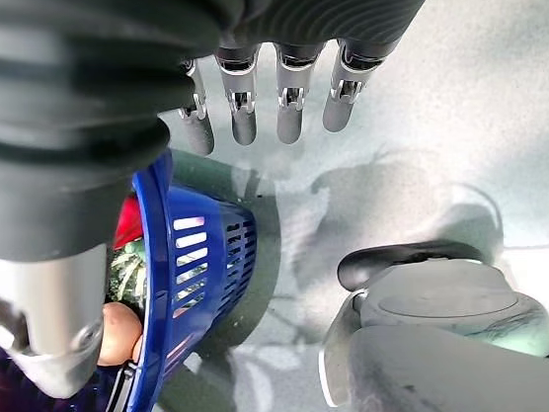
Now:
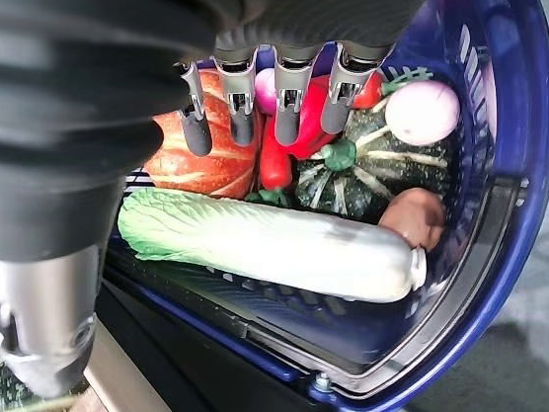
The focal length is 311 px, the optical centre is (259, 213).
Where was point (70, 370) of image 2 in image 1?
on the gripper
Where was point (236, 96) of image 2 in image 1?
on the gripper
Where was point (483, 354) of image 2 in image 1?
hidden
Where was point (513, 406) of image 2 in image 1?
out of view
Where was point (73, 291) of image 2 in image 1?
on the gripper
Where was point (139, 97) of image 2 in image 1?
on the gripper
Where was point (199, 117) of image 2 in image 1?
on the gripper
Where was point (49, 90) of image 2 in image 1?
on the gripper
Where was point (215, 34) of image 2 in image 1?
on the gripper
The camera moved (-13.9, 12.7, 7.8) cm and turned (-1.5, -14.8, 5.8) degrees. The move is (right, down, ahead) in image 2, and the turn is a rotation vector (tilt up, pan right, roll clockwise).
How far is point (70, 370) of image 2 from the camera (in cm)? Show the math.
Match in image 1: it moves with the camera, so can't triangulate
Estimated depth ≈ 7.8 cm
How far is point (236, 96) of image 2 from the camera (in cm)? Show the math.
Match in image 1: it moves with the camera, so can't triangulate
Estimated depth ≈ 15.5 cm
